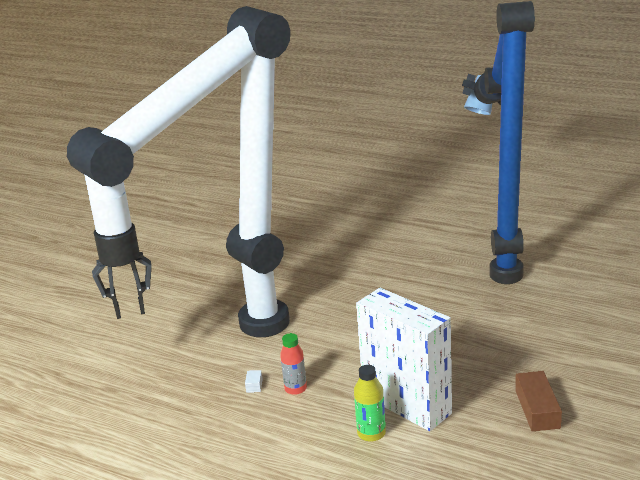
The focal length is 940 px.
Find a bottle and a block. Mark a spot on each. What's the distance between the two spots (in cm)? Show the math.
Bottle: pixel (369, 405), depth ≈ 165.5 cm
Block: pixel (253, 381), depth ≈ 184.1 cm
Offset in the image plane ≈ 21.9 cm
Depth offset = 184.1 − 165.5 = 18.6 cm
Distance = √(offset in the image plane² + depth offset²) = √(21.9² + 18.6²) = 28.7 cm
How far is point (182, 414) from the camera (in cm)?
180.5
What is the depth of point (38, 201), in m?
2.705
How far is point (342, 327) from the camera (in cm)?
202.0
